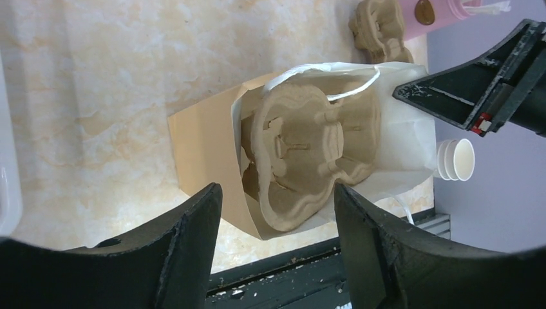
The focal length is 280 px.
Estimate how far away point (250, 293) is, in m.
0.478
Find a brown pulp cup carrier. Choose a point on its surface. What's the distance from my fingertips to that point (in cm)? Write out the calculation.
Where the fingertips would meet: at (277, 190), depth ≈ 14.9 cm
Brown pulp cup carrier: at (310, 138), depth ≈ 25.1 cm
Forward = object depth − fingertip depth = 25.1 − 14.9 = 10.2 cm
Right of the fingertips ≈ 2.9 cm
Down from the fingertips ≈ -3.4 cm
Total distance = √(forward² + right² + down²) = √(10.2² + 2.9² + (-3.4)²) = 11.1 cm
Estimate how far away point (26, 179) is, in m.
0.327
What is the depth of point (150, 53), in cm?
39.8
